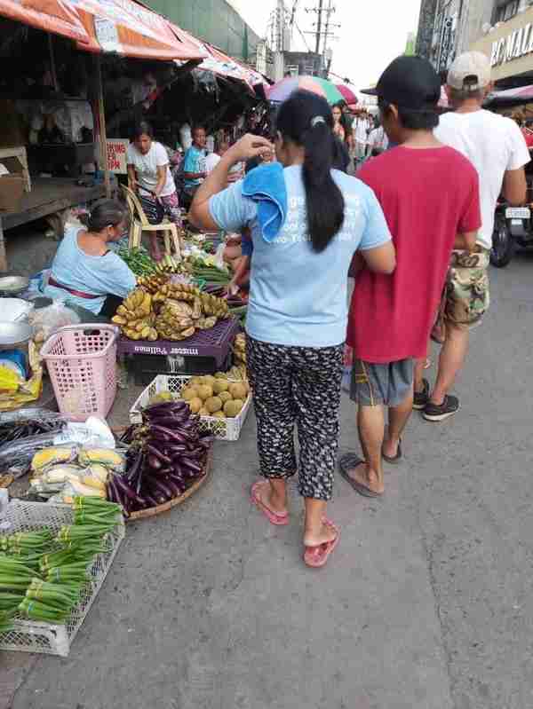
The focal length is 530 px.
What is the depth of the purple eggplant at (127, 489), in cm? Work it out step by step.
Endpoints: (111, 475), (138, 500)
Physical size ≈ 18.8 cm
Size in pixels = sqrt((138 - 111)^2 + (500 - 475)^2) = 37 px
Depth = focal length * physical size / size in pixels = 530 * 18.8 / 37 = 269.3 cm
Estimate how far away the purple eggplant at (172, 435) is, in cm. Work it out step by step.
Endpoints: (151, 429), (188, 436)
Physical size ≈ 21.3 cm
Size in pixels = sqrt((188 - 151)^2 + (436 - 429)^2) = 38 px
Depth = focal length * physical size / size in pixels = 530 * 21.3 / 38 = 297.1 cm
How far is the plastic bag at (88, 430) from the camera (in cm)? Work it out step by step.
Endpoints: (53, 438), (116, 442)
Physical size ≈ 35.4 cm
Size in pixels = sqrt((116 - 53)^2 + (442 - 438)^2) = 63 px
Depth = focal length * physical size / size in pixels = 530 * 35.4 / 63 = 297.8 cm
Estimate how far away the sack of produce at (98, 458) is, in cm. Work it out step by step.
Endpoints: (77, 456), (124, 461)
Physical size ≈ 25.3 cm
Size in pixels = sqrt((124 - 77)^2 + (461 - 456)^2) = 47 px
Depth = focal length * physical size / size in pixels = 530 * 25.3 / 47 = 285.3 cm
